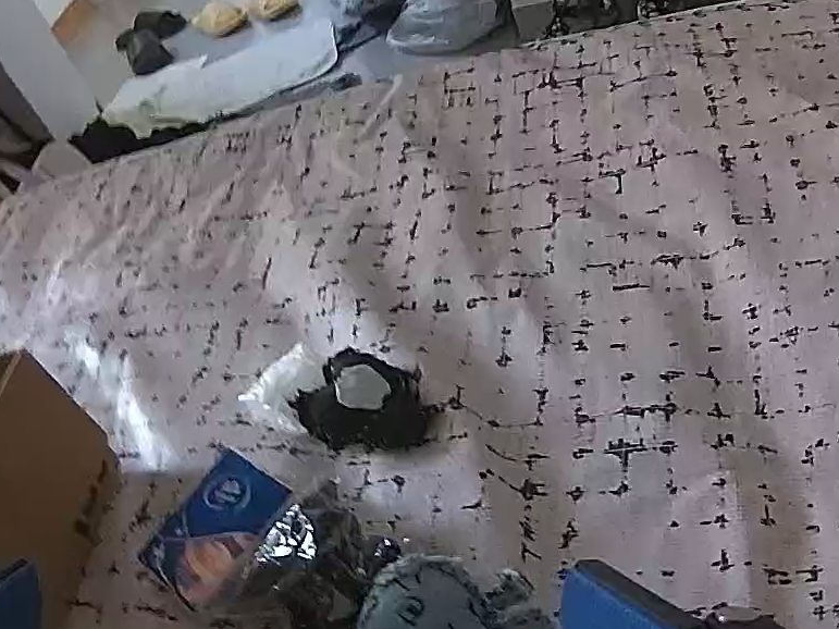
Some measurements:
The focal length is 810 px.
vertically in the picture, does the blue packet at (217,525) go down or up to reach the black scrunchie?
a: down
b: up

b

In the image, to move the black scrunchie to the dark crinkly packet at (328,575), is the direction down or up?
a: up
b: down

b

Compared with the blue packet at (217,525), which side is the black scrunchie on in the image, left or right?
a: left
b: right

b

